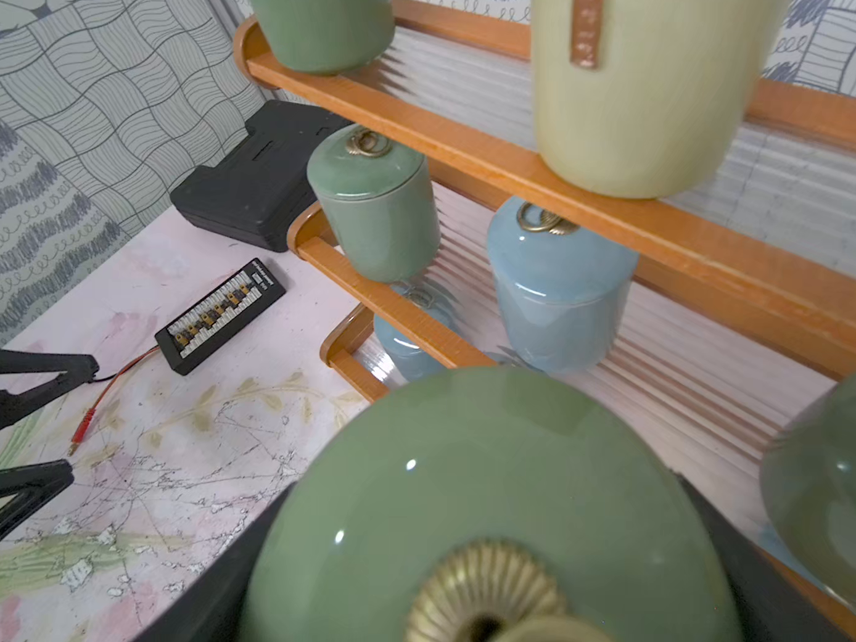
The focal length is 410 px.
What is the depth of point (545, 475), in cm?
6.3
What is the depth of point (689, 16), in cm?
10.7
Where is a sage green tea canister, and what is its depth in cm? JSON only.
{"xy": [491, 481], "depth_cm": 6.2}
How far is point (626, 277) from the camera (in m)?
0.20
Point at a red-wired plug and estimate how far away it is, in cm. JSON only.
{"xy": [87, 417], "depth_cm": 45.8}
